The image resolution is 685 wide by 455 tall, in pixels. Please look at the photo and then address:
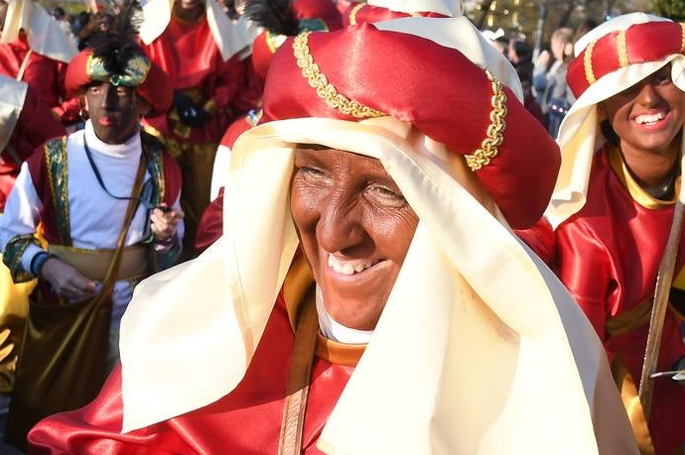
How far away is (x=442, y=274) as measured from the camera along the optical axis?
144 cm

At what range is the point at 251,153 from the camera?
168cm

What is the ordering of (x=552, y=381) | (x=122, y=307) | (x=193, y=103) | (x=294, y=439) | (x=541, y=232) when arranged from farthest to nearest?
(x=193, y=103)
(x=122, y=307)
(x=541, y=232)
(x=294, y=439)
(x=552, y=381)

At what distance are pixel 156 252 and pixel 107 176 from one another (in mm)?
375

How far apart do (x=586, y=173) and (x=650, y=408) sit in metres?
0.73

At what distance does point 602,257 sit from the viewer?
10.7ft

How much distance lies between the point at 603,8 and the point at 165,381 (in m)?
43.2

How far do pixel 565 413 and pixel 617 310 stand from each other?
1981 mm

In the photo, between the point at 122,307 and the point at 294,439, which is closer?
the point at 294,439

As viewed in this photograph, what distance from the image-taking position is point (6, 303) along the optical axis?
201 inches

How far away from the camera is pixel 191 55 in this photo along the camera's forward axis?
7898 millimetres

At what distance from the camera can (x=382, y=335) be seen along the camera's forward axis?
1436 mm

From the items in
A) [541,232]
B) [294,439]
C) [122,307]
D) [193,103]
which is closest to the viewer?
[294,439]

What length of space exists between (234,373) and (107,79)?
2825mm

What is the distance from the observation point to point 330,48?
1529mm

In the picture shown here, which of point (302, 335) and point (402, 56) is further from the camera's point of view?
point (302, 335)

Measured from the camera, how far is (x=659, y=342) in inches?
129

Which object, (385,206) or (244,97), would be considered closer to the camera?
(385,206)

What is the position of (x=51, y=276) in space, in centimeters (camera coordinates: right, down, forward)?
(-110, 18, 392)

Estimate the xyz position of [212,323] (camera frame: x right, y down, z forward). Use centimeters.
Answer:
(-21, 15, 169)

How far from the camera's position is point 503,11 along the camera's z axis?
99.3ft

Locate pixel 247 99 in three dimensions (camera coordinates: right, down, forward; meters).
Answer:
(-0.71, -0.95, 7.92)

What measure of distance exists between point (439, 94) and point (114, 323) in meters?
2.96
